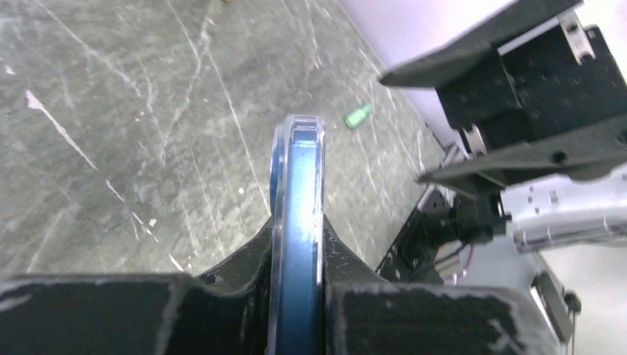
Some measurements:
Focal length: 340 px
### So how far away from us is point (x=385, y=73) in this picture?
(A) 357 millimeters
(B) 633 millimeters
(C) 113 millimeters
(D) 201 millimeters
D

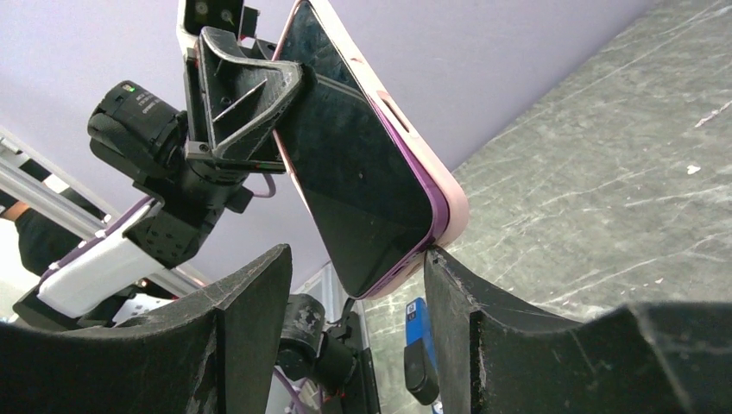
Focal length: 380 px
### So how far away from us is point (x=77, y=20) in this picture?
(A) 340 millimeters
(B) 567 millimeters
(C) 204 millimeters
B

